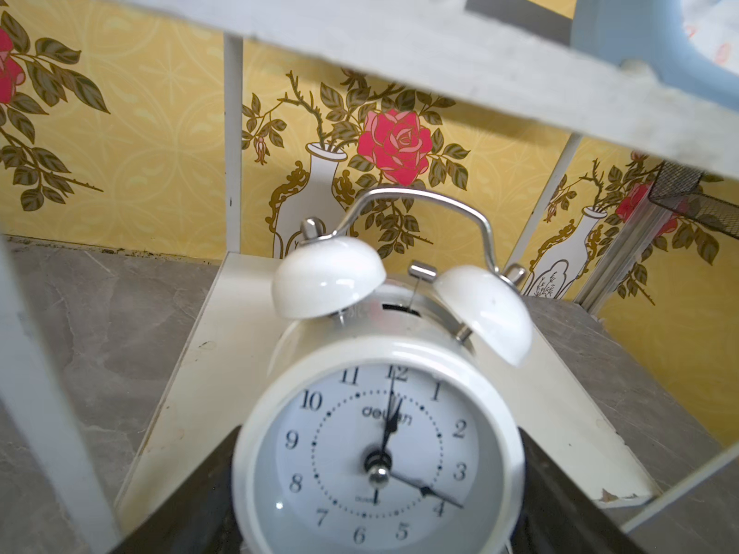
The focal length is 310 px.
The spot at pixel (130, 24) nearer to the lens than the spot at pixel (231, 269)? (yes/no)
no
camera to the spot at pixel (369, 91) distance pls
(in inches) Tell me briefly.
17.9in.
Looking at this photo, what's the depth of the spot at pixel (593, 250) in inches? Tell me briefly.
27.5in.
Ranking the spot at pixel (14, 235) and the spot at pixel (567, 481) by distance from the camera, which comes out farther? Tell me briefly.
Looks like the spot at pixel (14, 235).
